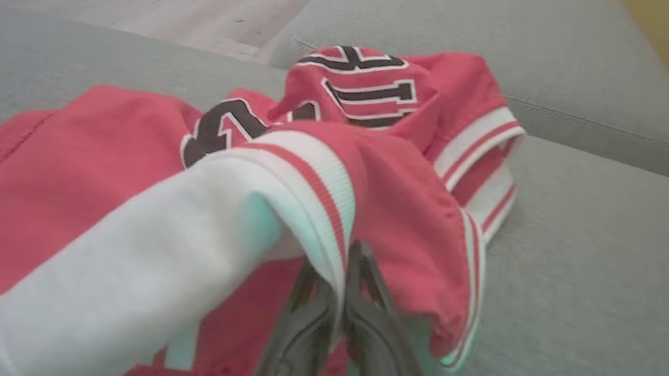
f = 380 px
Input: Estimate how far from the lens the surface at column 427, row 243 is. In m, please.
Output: 0.126
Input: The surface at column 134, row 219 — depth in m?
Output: 0.097
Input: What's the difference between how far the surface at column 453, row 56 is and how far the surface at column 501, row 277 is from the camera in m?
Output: 0.030
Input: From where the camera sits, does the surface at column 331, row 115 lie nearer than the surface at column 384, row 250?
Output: No
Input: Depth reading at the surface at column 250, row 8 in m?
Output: 1.391
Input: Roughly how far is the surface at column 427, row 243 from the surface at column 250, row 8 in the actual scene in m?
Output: 1.456
